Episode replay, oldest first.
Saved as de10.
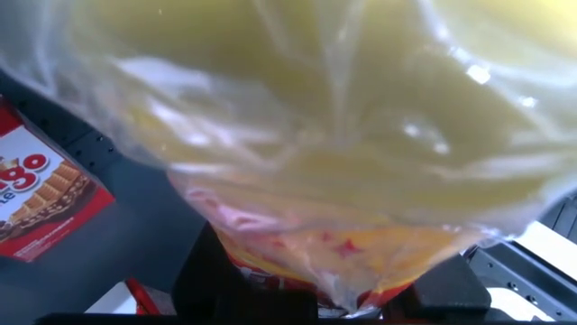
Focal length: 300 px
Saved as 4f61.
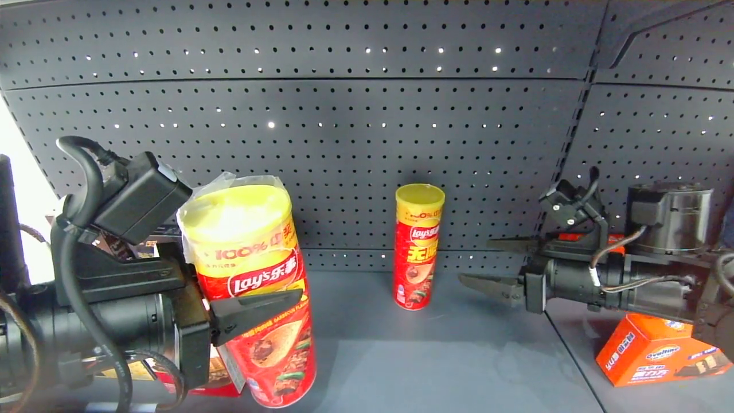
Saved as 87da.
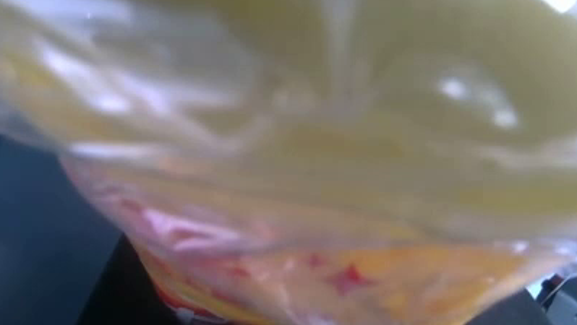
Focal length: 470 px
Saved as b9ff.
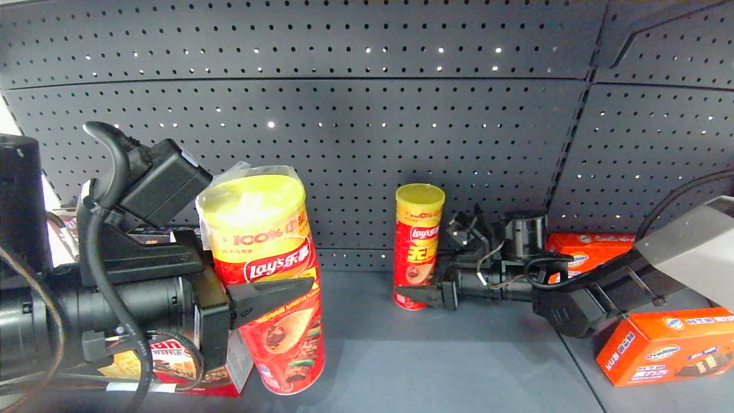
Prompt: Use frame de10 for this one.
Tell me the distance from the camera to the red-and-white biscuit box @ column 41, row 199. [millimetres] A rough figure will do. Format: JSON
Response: {"answer_mm": 260}

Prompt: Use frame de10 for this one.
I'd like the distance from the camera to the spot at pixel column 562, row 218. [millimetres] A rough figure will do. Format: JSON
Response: {"answer_mm": 443}

